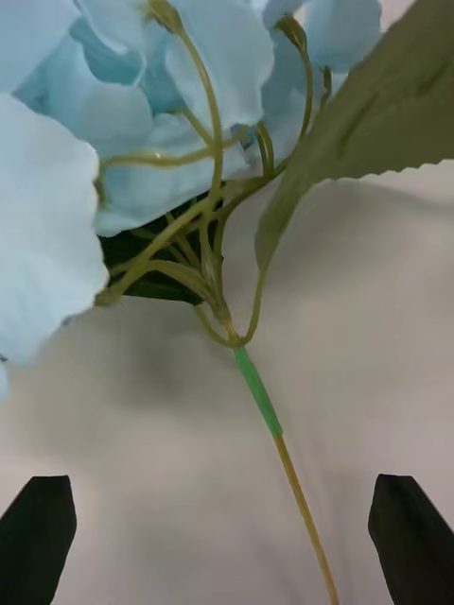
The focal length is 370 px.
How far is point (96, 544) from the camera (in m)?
0.14
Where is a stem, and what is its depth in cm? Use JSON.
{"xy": [241, 357], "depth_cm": 14.3}
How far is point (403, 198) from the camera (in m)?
0.15
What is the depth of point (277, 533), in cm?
14.7
